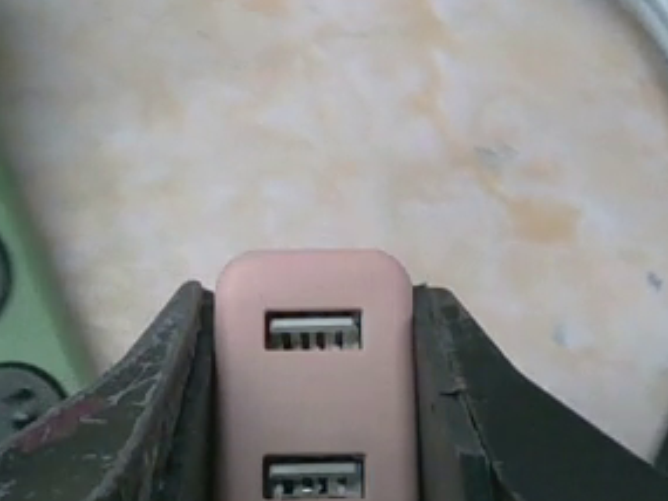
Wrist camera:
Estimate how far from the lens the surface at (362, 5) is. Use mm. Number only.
324

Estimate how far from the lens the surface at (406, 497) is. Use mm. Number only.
128

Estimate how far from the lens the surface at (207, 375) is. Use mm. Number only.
120

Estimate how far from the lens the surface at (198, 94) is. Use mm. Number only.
319

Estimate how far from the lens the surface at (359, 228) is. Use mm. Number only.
311

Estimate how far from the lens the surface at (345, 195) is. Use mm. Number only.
313

